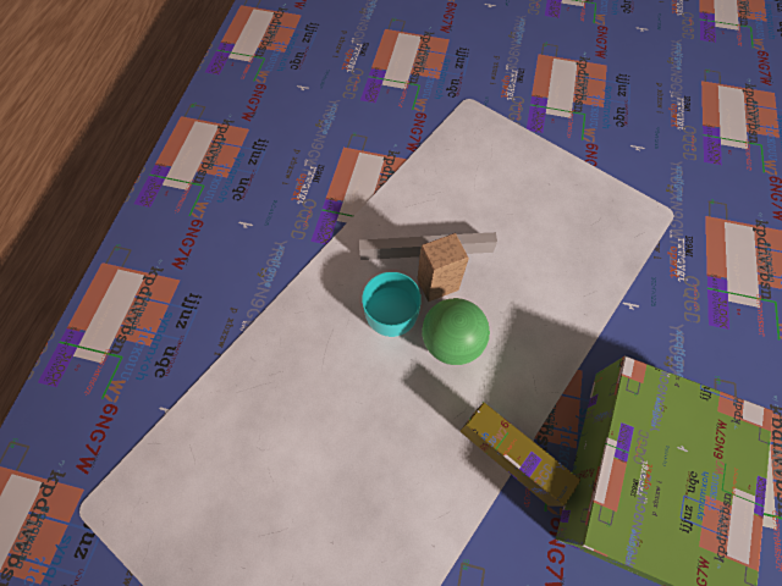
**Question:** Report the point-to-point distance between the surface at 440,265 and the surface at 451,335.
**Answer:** 5.6 cm.

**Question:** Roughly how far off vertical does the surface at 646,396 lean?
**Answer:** 90°.

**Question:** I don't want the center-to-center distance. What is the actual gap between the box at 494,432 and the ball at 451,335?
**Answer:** 3.5 cm.

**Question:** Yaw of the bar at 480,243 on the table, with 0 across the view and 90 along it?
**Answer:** 4°.

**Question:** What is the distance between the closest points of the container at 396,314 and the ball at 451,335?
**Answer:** 0.7 cm.

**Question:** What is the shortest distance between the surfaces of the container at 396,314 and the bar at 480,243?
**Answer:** 3.0 cm.

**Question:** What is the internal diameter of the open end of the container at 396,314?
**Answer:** 4.8 cm.

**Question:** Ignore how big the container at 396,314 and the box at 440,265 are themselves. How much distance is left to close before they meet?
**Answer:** 0.9 cm.

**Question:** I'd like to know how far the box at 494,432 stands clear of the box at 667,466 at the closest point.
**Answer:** 0.4 cm.

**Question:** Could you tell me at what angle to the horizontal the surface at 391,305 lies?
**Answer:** 0°.

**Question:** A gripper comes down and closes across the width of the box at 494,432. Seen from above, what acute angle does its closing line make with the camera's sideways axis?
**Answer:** 49°.

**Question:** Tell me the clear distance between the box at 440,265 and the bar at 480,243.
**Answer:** 1.4 cm.

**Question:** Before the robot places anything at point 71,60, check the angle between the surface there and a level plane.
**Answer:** 90°.

